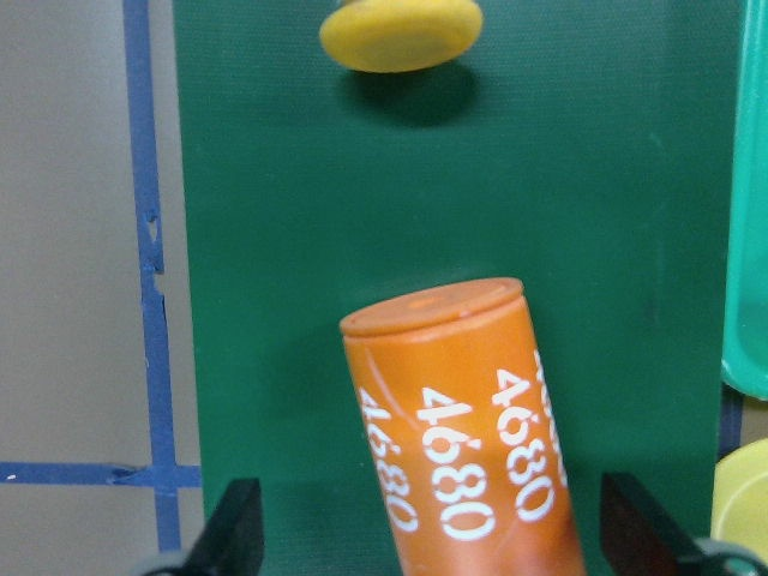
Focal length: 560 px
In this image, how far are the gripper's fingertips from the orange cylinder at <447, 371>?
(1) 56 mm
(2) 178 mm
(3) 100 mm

1

